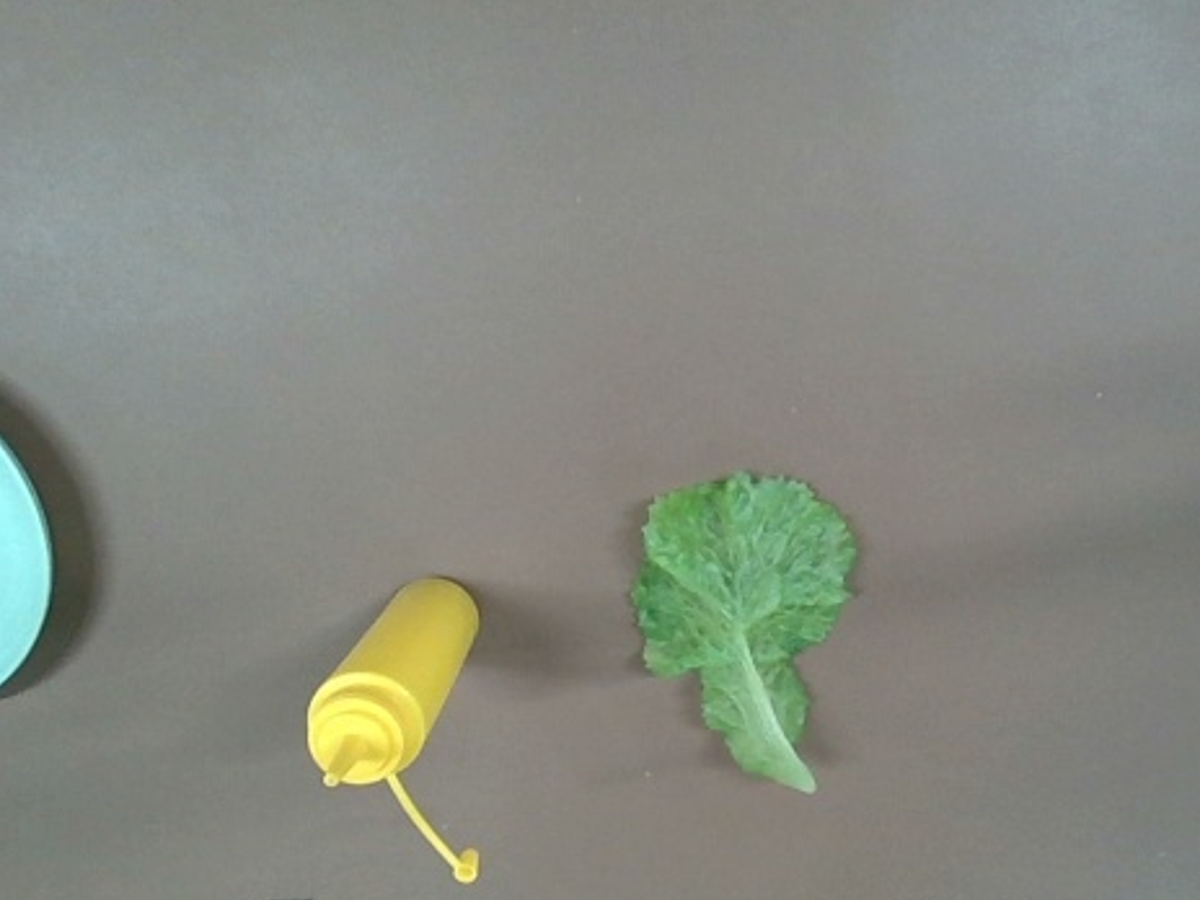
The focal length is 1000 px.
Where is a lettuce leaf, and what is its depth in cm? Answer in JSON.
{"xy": [746, 606], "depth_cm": 51.4}
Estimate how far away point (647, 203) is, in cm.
47.5
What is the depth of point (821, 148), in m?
0.469
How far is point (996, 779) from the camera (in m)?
0.572
